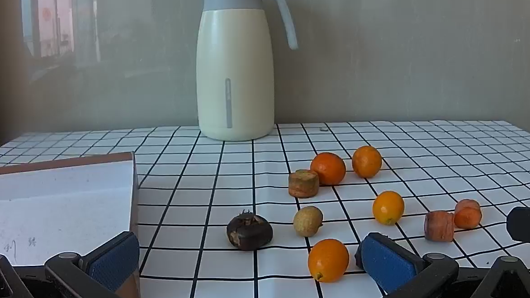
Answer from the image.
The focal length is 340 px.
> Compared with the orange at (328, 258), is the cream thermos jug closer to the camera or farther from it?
farther
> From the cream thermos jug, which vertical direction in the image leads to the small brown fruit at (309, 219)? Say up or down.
down
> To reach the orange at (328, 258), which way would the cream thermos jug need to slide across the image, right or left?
right
